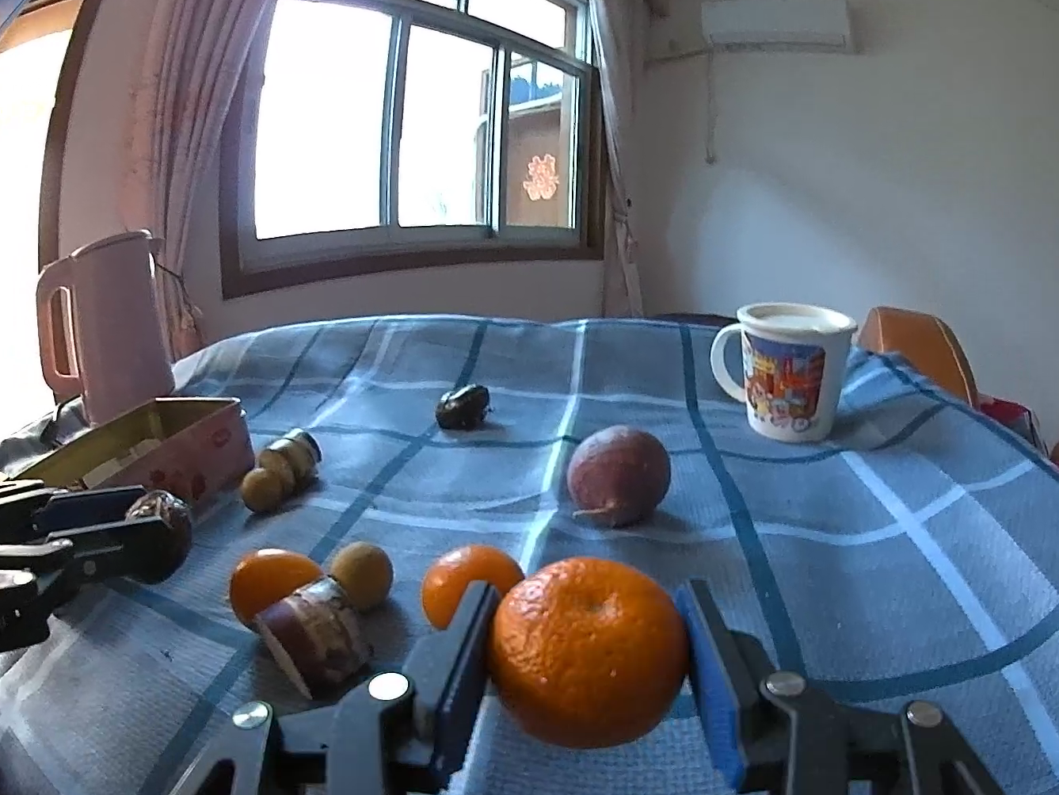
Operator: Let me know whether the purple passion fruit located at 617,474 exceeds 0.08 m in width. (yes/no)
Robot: No
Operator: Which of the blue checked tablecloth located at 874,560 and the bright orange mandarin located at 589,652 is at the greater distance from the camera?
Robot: blue checked tablecloth
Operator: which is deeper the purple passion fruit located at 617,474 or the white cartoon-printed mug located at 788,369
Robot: white cartoon-printed mug
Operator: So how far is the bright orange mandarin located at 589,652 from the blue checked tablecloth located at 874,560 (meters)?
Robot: 0.192
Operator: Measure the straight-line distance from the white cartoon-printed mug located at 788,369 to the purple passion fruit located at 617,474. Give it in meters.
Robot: 0.188
